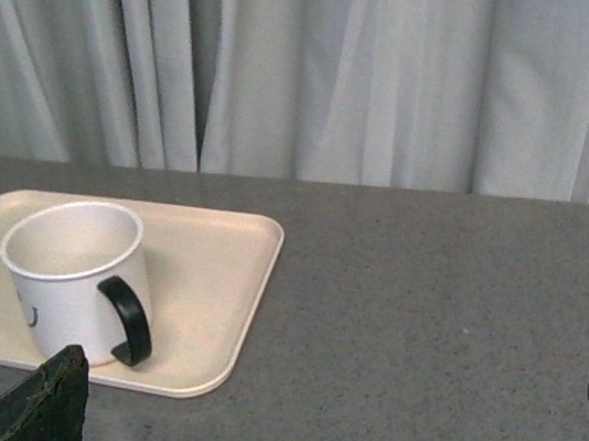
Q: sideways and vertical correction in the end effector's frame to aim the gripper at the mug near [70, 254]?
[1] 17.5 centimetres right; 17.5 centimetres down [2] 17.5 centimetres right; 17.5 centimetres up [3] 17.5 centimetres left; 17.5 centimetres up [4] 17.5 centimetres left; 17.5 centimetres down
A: [4] 17.5 centimetres left; 17.5 centimetres down
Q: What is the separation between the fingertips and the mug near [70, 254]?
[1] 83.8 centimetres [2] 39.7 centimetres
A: [2] 39.7 centimetres
